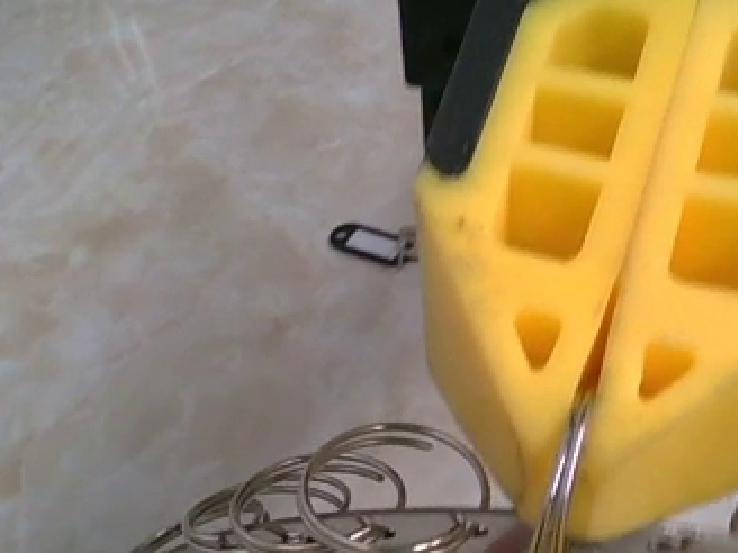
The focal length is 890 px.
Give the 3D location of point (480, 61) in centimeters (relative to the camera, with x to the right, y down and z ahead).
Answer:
(1.3, -2.5, 10.6)

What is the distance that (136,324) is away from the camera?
0.467 meters

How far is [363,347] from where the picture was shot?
0.438 meters

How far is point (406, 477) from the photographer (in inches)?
15.17

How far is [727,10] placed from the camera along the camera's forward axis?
0.101m

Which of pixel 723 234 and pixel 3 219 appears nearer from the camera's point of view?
pixel 723 234

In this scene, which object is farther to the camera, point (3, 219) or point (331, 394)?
point (3, 219)

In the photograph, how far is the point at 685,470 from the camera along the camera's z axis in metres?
0.091

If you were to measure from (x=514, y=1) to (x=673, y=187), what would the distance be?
0.033 meters

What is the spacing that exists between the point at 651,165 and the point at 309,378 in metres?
0.345

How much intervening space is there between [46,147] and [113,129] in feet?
0.140

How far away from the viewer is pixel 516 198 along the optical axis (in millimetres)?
100

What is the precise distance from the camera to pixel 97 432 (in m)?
0.421

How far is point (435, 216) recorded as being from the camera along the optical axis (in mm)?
98

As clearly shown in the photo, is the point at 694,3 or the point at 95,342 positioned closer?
the point at 694,3

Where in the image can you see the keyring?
(412, 527)

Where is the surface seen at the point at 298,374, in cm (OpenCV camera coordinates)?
(-3.4, 4.8, 43.2)
